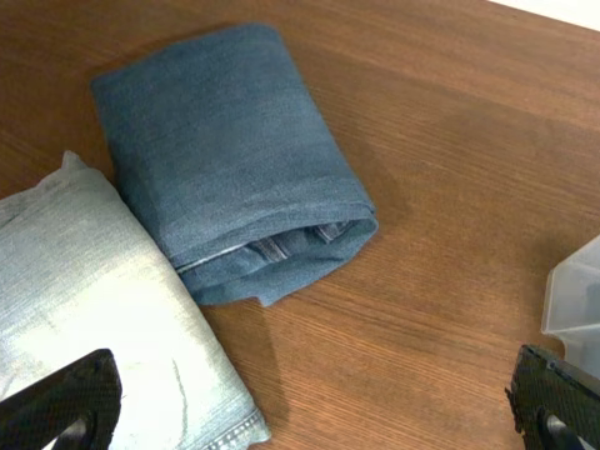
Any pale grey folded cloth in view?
yep
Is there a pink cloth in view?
nope
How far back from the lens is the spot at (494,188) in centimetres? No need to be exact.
~38 centimetres
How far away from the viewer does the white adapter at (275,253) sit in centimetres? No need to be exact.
I don't see any white adapter in this image.
